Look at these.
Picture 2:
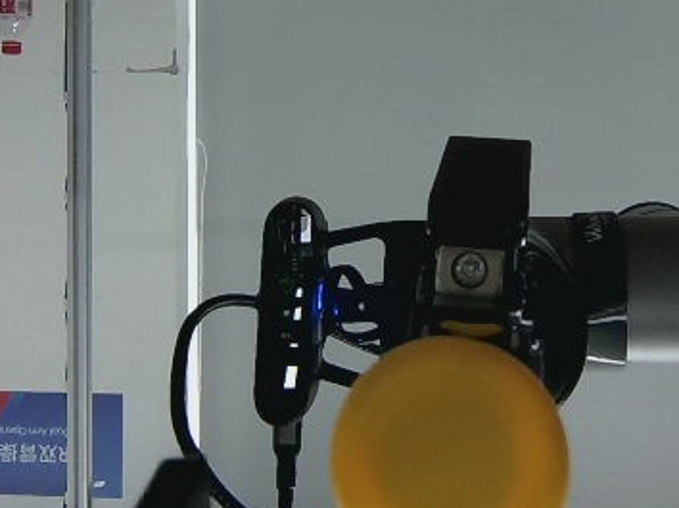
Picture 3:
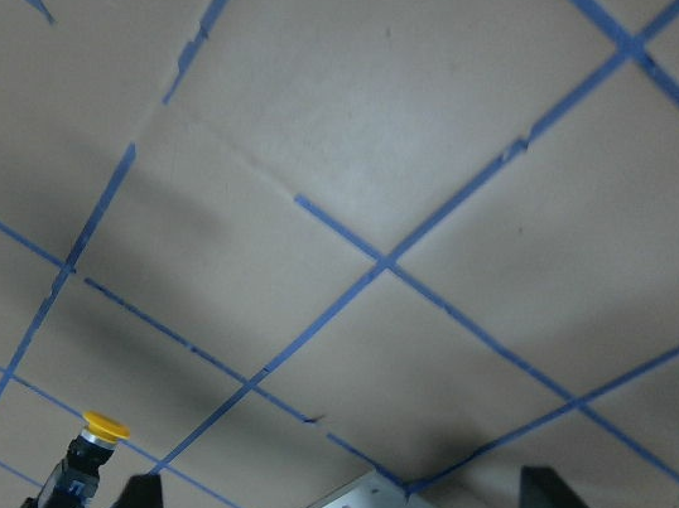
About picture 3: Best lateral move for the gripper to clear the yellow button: right.
